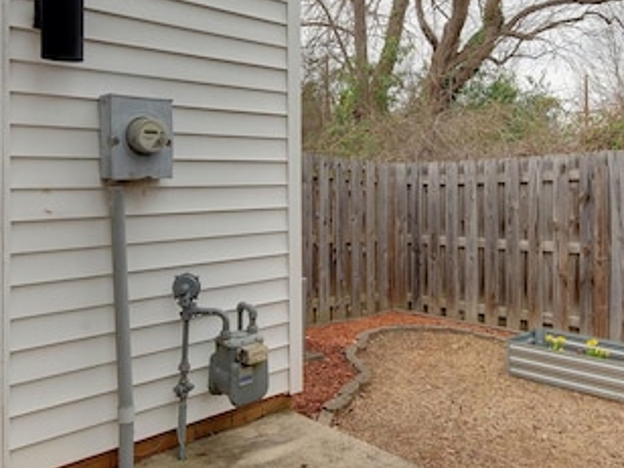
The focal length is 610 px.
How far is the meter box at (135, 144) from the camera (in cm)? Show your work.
Edges: (132, 95), (132, 183)
Real size ~ 35.9 cm
Apparent size = 183 - 95 = 88 px
Distance = focal length * real size / apparent size = 610 * 35.9 / 88 = 248.9 cm
